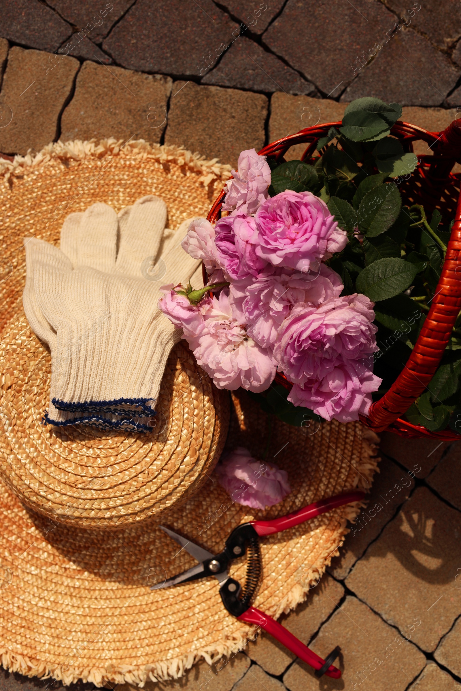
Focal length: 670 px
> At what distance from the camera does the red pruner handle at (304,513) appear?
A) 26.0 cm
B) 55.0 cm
B
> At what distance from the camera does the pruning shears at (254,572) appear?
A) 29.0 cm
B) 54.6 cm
B
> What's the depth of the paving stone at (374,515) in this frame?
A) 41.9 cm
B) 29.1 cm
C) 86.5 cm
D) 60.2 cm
D
